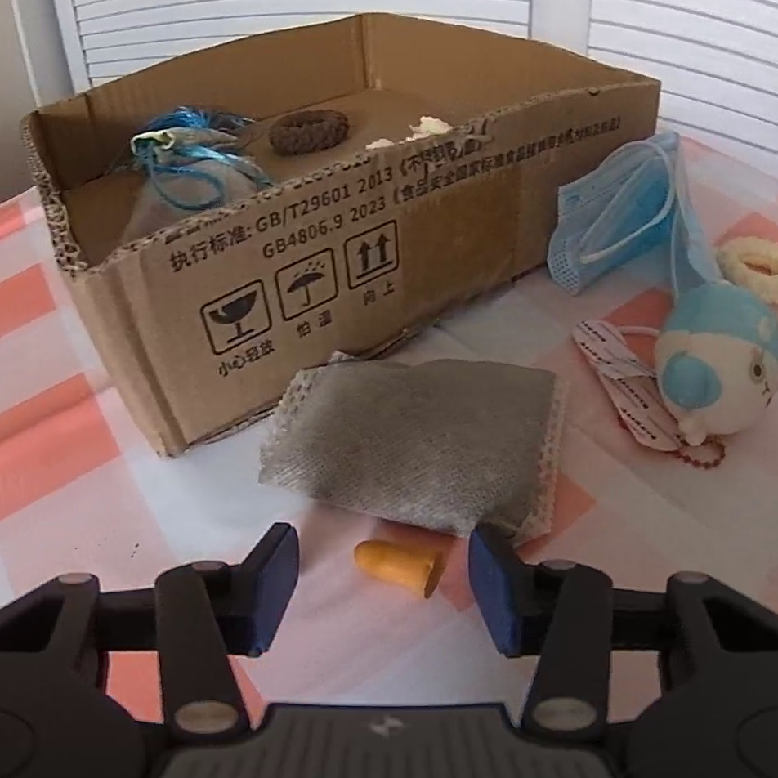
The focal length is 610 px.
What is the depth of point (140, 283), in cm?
14.6
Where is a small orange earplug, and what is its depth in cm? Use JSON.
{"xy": [398, 566], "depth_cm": 15.7}
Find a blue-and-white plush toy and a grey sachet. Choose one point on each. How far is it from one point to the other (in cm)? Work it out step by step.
Blue-and-white plush toy: at (718, 368), depth ≈ 16.3 cm
Grey sachet: at (416, 454), depth ≈ 17.3 cm
Offset across the image ≈ 9.5 cm
Depth offset = 17.3 − 16.3 = 1.0 cm
Straight-line distance = √(offset across the image² + depth offset²) = √(9.5² + 1.0²) = 9.6 cm
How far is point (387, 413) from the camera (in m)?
0.181
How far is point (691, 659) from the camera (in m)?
0.067
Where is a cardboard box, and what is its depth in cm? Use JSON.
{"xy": [359, 230], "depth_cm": 18.1}
